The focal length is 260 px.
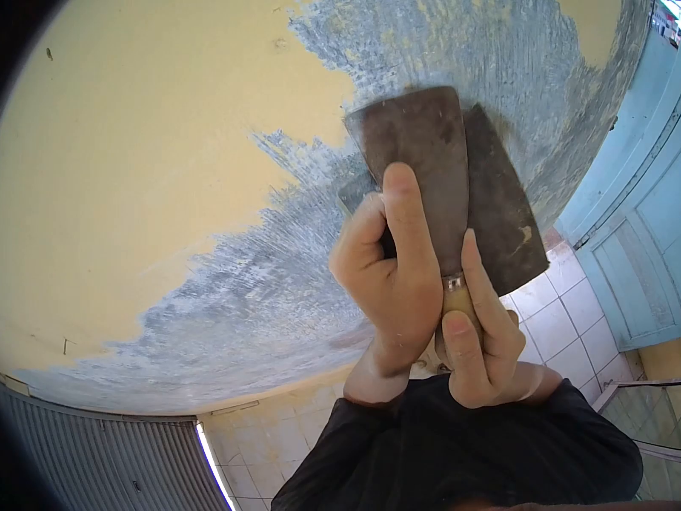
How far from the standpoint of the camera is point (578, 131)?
198 mm

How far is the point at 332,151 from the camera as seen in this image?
16.5cm

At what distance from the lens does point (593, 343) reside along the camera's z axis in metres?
0.98

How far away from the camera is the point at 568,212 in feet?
4.18

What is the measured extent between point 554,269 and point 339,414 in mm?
1665

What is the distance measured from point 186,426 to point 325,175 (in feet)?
7.87

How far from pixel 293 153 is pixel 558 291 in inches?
68.78

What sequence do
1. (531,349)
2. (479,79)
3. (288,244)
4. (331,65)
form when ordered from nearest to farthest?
(331,65) < (479,79) < (288,244) < (531,349)

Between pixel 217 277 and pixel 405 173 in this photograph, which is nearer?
pixel 405 173

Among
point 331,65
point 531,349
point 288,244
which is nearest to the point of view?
point 331,65

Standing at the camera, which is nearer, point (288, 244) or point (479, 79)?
point (479, 79)

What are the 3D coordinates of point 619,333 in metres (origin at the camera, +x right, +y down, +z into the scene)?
(1.737, 0.512, 0.873)

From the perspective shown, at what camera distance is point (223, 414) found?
1633 millimetres

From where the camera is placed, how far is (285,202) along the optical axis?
190mm

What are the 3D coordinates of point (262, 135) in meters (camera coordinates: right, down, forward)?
(-0.047, -0.069, 0.137)

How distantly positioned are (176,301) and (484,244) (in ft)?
0.98

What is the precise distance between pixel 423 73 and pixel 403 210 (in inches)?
3.48

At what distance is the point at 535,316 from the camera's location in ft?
3.98

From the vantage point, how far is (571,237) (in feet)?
4.16

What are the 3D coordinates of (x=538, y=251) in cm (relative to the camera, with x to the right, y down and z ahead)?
(15.0, -0.3, 15.9)

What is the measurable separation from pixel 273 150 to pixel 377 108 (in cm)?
6.7

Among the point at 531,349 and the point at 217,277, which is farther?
the point at 531,349

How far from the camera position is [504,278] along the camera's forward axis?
172mm
